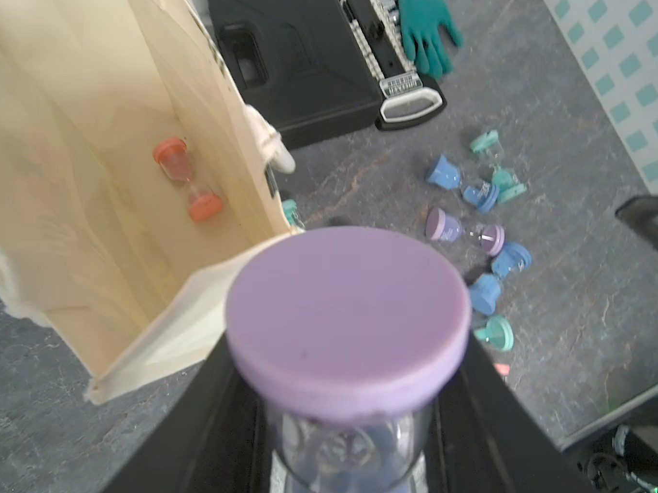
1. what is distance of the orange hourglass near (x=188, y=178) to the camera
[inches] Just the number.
16.4
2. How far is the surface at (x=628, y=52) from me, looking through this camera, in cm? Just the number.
55.9
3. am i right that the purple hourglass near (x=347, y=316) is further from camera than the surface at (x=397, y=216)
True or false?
false
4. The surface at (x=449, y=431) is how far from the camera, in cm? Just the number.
7.3
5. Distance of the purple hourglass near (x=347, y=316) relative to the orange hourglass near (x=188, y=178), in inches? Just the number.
15.9
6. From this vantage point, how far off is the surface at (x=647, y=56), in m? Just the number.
0.538
